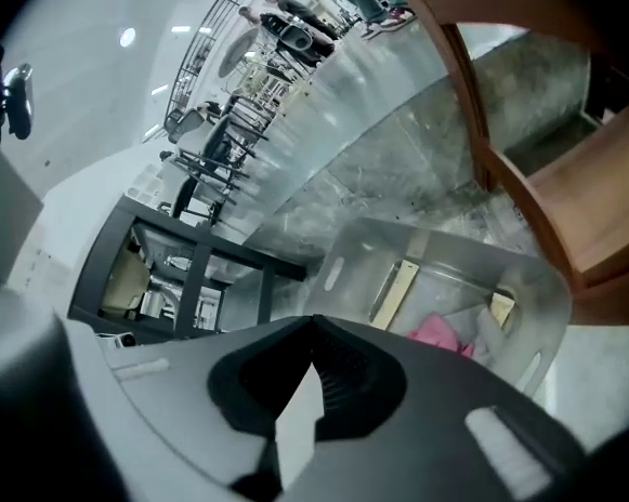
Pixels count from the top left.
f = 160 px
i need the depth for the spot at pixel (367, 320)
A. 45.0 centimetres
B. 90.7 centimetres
A
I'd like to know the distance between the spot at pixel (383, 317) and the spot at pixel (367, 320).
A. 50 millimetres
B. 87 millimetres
A
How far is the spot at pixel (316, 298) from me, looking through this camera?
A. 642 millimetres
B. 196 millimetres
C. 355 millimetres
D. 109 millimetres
C
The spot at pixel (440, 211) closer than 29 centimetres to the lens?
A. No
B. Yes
A
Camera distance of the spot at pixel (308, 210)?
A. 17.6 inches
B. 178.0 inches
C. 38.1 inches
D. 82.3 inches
A
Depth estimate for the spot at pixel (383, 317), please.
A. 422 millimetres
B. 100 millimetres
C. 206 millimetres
A
